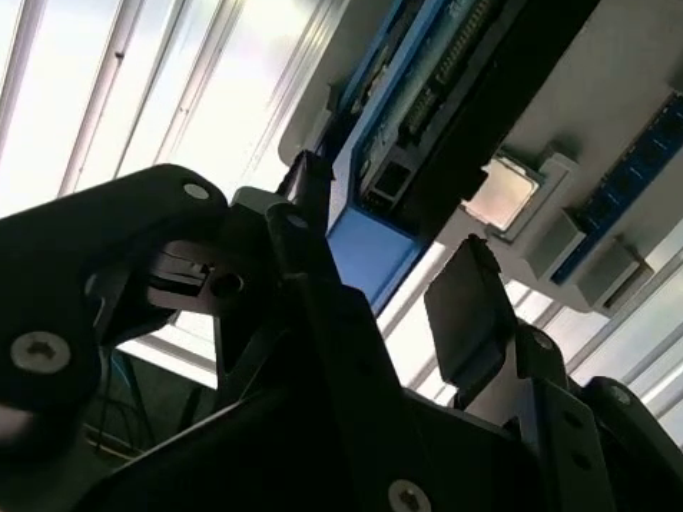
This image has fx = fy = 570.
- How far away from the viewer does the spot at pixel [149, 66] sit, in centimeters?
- 27.8 centimeters
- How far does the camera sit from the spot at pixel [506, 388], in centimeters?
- 10.8 centimeters
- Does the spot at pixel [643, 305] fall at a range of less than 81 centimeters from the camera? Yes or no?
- Yes
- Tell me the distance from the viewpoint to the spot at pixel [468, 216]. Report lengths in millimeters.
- 301 millimeters
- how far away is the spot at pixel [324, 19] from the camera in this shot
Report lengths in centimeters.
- 26.4 centimeters
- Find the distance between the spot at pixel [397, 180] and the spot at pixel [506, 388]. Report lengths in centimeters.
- 5.5 centimeters
